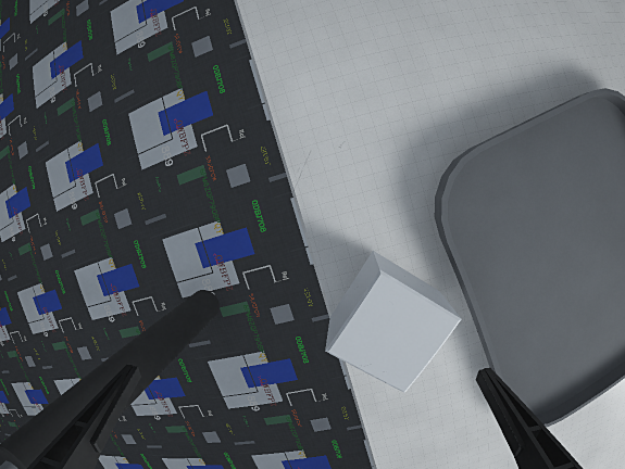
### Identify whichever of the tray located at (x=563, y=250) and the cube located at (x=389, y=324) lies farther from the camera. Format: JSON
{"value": "tray"}

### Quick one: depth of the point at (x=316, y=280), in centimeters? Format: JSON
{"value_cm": 93.3}

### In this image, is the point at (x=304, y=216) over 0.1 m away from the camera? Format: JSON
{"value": true}

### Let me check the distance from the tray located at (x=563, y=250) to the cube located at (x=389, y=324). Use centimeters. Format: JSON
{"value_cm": 13.0}

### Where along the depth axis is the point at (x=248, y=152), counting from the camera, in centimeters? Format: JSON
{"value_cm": 90.1}

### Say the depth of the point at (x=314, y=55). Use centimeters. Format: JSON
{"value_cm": 18.8}

